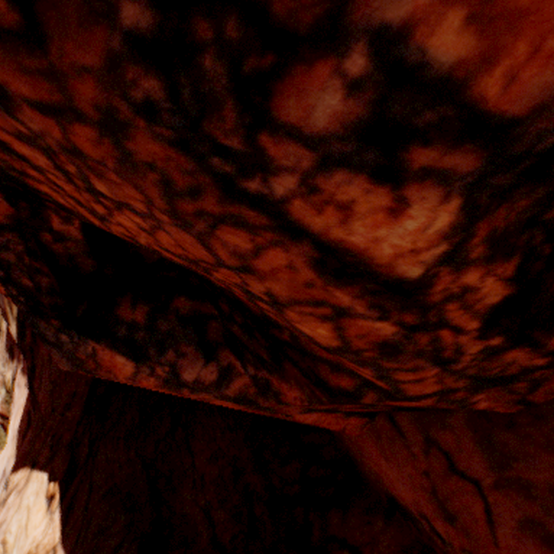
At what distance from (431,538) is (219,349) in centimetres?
368

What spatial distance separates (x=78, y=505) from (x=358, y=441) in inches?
279

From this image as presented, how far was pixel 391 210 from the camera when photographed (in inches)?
110

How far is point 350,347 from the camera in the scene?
161 inches

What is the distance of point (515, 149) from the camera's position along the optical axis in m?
2.51

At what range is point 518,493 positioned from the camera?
4980 mm

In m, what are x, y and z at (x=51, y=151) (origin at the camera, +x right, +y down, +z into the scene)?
(-1.69, -0.94, 3.20)

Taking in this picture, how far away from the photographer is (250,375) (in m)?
5.95

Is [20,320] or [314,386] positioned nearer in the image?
[314,386]

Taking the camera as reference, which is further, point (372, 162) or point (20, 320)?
point (20, 320)

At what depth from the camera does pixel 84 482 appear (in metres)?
10.6

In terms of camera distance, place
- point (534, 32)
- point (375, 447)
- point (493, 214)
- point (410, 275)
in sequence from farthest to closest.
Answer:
point (375, 447), point (410, 275), point (493, 214), point (534, 32)

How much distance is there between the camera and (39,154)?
3.41m

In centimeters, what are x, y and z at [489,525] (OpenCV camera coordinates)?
(214, 257, 534)

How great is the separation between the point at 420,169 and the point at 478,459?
3889mm

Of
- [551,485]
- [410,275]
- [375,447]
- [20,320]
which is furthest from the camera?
[20,320]

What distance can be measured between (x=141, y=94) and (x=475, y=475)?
16.7 ft

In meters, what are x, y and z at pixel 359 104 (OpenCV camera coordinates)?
(0.39, -0.85, 2.34)

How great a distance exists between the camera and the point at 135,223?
12.9ft

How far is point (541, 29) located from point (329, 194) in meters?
1.18

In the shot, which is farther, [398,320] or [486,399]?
[486,399]

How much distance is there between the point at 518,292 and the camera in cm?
349

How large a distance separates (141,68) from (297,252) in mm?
1546
